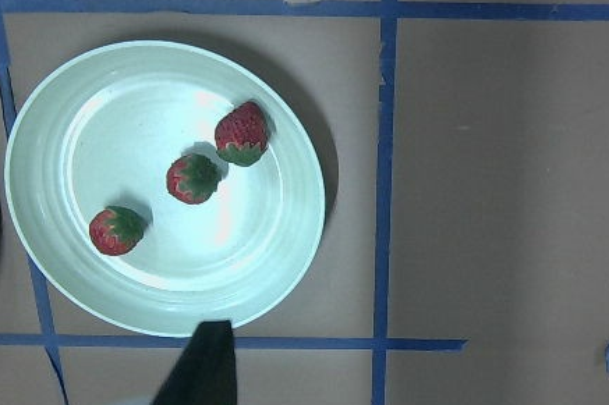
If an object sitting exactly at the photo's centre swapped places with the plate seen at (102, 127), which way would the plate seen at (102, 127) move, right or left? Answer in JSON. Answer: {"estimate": "right"}
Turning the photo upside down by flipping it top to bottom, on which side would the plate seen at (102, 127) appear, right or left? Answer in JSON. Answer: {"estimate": "left"}
